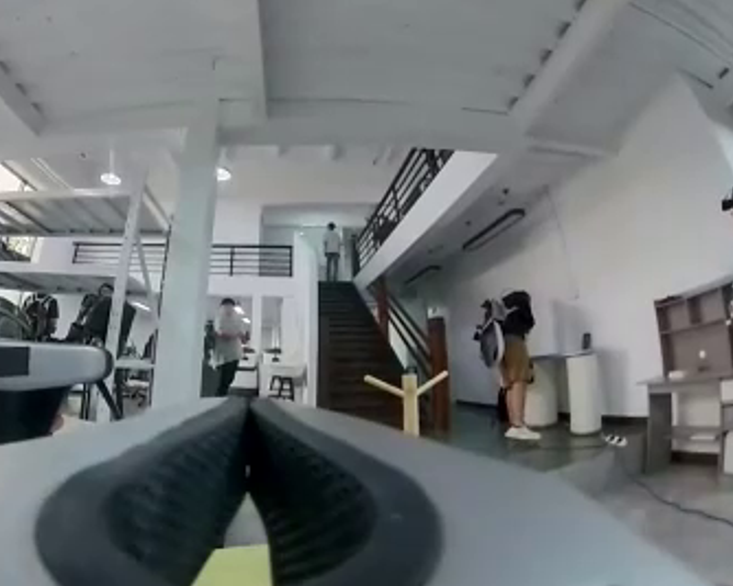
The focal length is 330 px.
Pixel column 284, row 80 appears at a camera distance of 2.1m.
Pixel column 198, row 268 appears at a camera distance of 1.9m.
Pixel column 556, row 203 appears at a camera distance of 4.1m.
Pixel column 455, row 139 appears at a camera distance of 2.7m.
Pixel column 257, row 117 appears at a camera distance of 2.2m.
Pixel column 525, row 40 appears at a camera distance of 2.0m.
